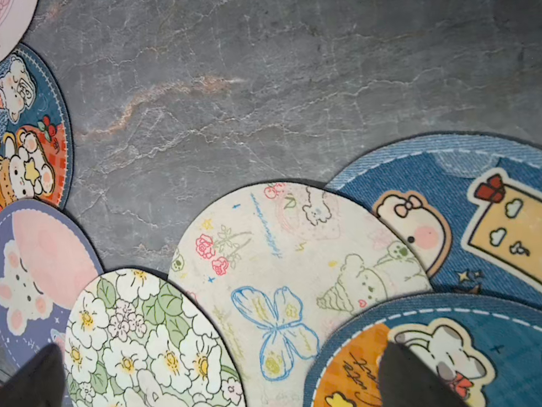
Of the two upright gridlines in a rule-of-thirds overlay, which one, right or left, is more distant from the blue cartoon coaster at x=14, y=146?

Right.

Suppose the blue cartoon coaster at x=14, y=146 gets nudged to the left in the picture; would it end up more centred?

No.

